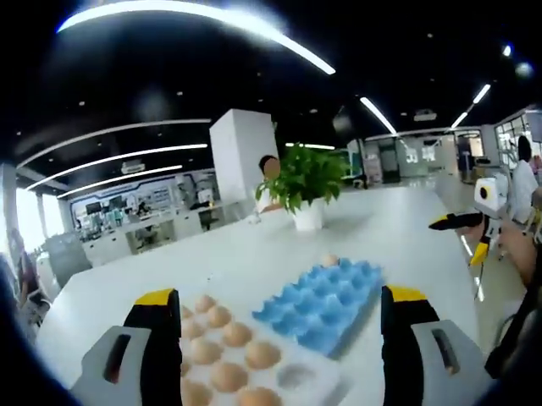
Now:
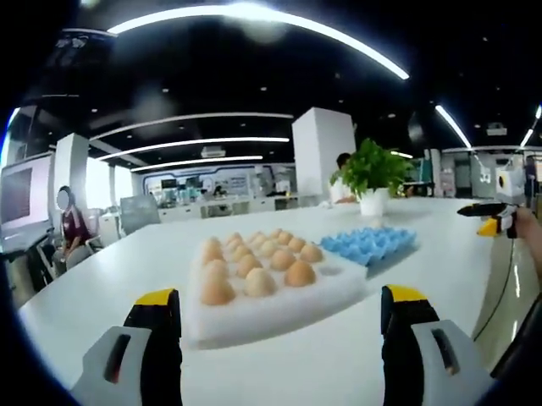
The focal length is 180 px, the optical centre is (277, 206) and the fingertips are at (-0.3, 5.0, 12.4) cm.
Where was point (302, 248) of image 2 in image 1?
[246, 344]
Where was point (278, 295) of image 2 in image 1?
out of view
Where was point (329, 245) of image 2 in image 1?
[277, 313]
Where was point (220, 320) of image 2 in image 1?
out of view
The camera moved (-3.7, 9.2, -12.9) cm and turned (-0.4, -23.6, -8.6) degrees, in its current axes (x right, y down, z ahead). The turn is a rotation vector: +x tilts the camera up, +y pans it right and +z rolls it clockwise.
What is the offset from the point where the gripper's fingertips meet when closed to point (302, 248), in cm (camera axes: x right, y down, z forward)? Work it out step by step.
In image 1: (246, 344)
Lens distortion: too large to triangulate
Estimated depth ~ 29.7 cm
Right of the camera ~ 4.3 cm
Down from the camera ~ 7.0 cm
Offset = (right, down, depth) - fingertips = (4.3, 7.0, 29.7) - (-0.3, 5.0, 12.4) = (4.6, 2.0, 17.3) cm
Would closing now pinch that exact spot? no
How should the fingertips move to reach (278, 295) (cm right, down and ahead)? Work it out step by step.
In image 1: out of view, so can't triangulate
Estimated depth ~ 19.1 cm
Right of the camera ~ 0.1 cm
Down from the camera ~ 10.3 cm
Offset = (right, down, depth) - fingertips = (0.1, 10.3, 19.1) - (-0.3, 5.0, 12.4) = (0.4, 5.3, 6.7) cm
Would closing now pinch that exact spot? no
